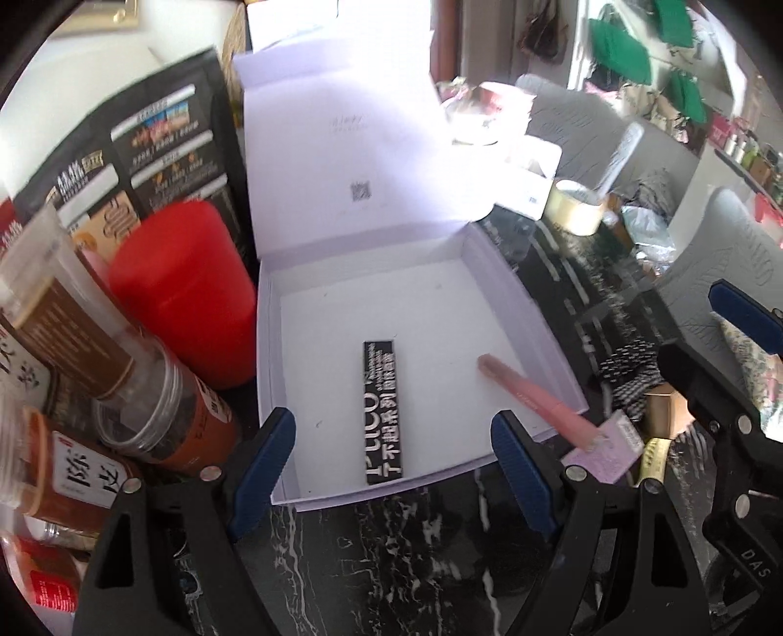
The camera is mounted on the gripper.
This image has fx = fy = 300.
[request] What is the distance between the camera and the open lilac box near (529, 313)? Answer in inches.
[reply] Approximately 9.2 inches
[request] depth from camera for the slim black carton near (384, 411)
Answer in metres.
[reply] Approximately 0.219 metres
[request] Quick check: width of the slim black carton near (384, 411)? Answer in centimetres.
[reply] Approximately 2.6 centimetres
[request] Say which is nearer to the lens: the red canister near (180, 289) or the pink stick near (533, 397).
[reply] The red canister
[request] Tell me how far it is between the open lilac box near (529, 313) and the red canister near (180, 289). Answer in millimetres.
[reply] Approximately 261 millimetres
